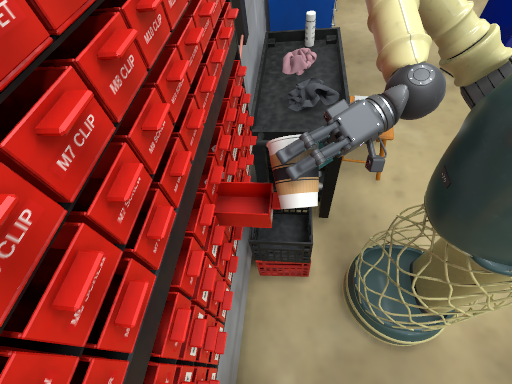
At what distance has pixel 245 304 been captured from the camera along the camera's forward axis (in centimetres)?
172.4

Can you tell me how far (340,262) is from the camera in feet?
5.974

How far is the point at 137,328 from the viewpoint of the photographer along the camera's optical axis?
0.267 m

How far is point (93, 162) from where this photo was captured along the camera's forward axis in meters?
0.203

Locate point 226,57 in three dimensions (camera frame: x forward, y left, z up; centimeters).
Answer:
(56.5, 6.3, 28.7)

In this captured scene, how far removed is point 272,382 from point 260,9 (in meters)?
2.474

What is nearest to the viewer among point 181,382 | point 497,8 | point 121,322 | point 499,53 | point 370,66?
point 121,322

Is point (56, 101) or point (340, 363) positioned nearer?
point (56, 101)

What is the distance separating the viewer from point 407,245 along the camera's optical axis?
1.069m

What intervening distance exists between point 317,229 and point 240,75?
1.525 m

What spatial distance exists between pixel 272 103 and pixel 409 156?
4.660 ft

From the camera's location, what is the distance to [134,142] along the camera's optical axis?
25.2 cm

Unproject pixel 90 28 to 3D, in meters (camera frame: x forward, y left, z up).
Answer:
(0.239, 0.149, 0.147)

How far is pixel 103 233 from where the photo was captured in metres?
0.227

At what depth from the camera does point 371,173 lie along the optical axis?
7.250 ft

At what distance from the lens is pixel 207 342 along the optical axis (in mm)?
471

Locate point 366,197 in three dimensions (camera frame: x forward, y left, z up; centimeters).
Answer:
(208.6, -86.9, -4.3)

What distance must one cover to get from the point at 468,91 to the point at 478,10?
4.212 meters

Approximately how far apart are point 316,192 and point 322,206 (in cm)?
151.5

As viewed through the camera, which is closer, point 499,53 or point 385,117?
point 385,117

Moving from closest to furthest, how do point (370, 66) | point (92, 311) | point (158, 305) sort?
point (92, 311)
point (158, 305)
point (370, 66)

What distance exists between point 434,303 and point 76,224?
1565 millimetres

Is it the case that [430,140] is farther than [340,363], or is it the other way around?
[430,140]
